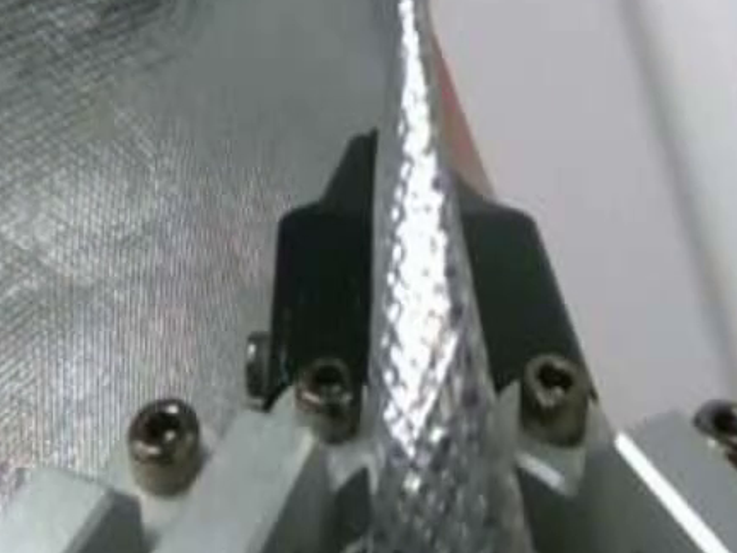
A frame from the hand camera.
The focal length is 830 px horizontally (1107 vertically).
Input: More than 3 feet between the camera and the spot at (684, 234)? (Y/N)
Output: Y
Input: Quick sanity check: the spot at (168, 62) more than 1 foot out from the camera? (Y/N)
Output: N
Input: In this picture, how far from the camera is the spot at (705, 55)?
Output: 4.3 feet
Input: Find the depth of the spot at (736, 331).
Output: 4.7 feet
